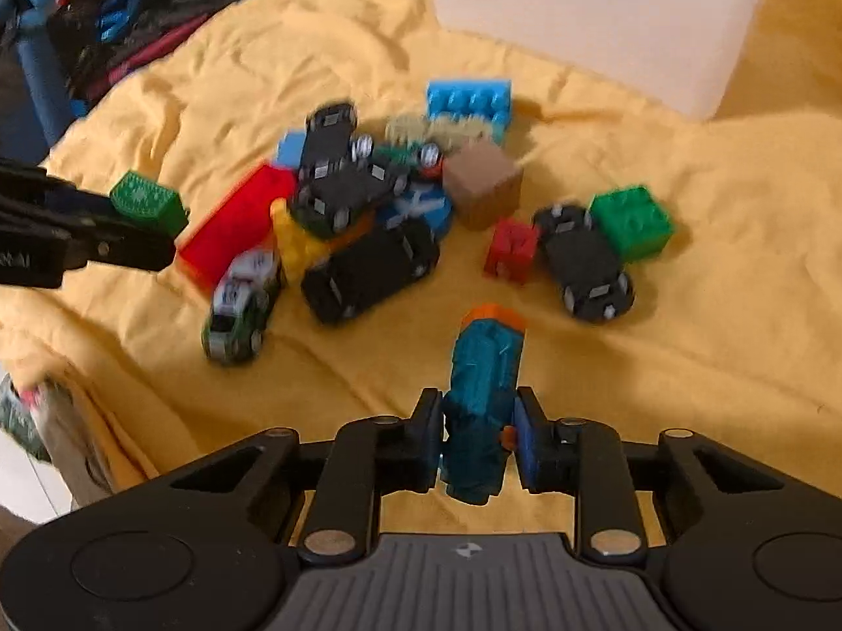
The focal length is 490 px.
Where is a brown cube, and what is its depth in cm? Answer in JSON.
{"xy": [482, 182], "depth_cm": 22.7}
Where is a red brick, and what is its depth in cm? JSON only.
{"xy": [238, 224], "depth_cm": 23.2}
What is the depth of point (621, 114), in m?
0.286
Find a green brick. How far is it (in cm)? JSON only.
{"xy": [632, 221], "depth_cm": 21.9}
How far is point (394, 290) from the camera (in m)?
0.221
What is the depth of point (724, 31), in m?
0.229
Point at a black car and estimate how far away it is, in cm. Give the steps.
Position in the image: (372, 270)
Endpoints: (308, 305), (432, 231)
Apparent span = √((432 − 308)² + (305 − 231)²) = 144 px
Actual span ≈ 6.6 cm
Depth = focal length × actual span / apparent span = 490 × 6.6 / 144 = 22.5 cm
